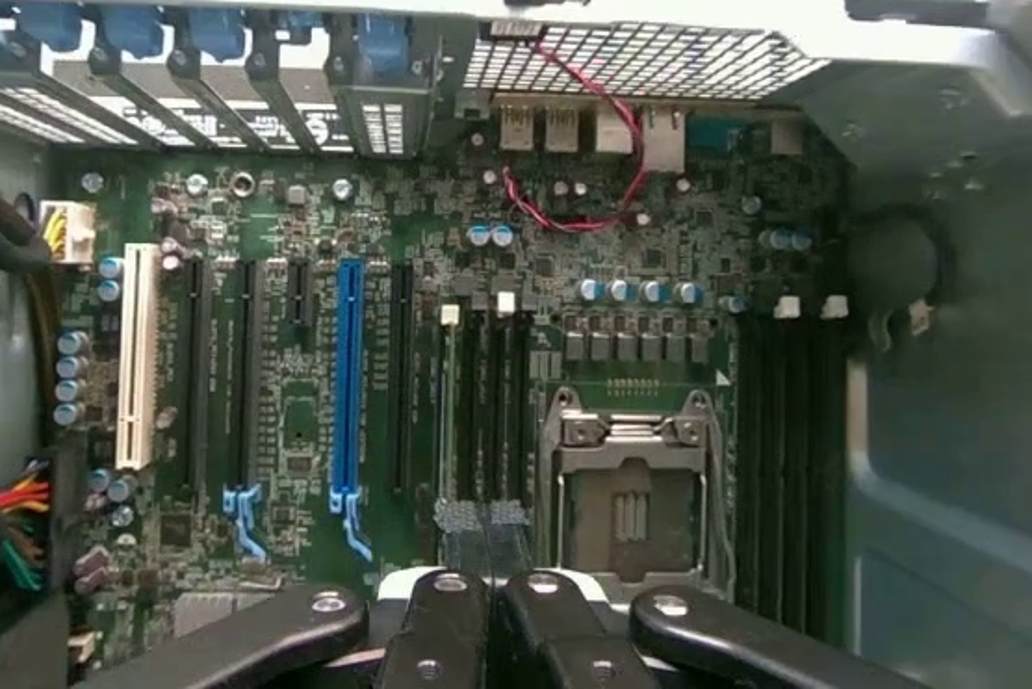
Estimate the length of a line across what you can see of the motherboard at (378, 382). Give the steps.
Physical span ≈ 27.5 cm
Edges: (56, 411), (738, 350)
Apparent span = sqrt((738 - 56)^2 + (411 - 350)^2) = 685 px
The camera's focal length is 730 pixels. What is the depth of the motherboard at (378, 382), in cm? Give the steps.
Distance = focal length * physical span / apparent span = 730 * 27.5 / 685 = 29.3 cm
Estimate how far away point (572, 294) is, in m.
0.302
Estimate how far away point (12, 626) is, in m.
0.228
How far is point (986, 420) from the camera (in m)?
0.234
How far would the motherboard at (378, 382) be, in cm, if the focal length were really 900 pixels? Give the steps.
Distance = focal length * physical span / apparent span = 900 * 27.5 / 685 = 36.1 cm
